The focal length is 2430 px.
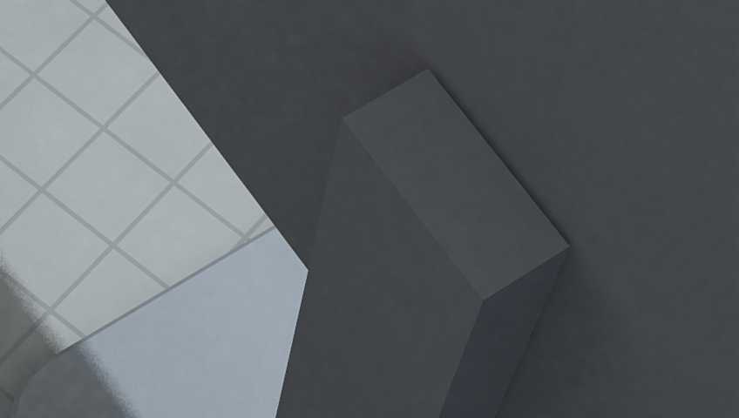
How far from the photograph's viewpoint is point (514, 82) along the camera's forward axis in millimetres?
539

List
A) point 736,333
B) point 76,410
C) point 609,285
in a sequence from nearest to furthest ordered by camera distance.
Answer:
point 736,333 → point 609,285 → point 76,410

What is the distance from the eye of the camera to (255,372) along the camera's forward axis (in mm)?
823

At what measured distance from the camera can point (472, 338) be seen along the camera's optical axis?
1.859 ft

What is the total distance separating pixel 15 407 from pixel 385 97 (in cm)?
28.7

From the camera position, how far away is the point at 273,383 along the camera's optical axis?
32.37 inches

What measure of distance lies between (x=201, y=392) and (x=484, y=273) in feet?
0.94

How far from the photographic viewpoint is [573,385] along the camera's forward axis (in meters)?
0.60

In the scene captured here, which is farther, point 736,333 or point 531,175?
point 531,175

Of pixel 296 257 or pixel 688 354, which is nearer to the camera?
pixel 688 354

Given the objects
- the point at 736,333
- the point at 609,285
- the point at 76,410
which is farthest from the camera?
the point at 76,410

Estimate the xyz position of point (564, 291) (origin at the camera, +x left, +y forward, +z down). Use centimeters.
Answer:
(-4.6, 57.3, 1.9)

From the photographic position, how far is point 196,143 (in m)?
0.87

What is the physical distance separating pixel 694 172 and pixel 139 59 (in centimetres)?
42.4

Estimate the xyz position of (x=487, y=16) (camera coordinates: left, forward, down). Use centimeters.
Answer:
(-2.6, 53.3, -4.2)

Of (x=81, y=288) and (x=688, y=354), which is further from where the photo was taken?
(x=81, y=288)

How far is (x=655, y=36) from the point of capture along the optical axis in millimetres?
475

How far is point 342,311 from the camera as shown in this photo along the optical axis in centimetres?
63.0

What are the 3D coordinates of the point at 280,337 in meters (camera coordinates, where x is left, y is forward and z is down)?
(0.031, 0.830, 0.044)

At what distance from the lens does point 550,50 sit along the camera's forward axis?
0.52 meters

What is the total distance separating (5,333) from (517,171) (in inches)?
12.44

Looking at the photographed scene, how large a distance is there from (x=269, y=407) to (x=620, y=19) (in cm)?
36.1
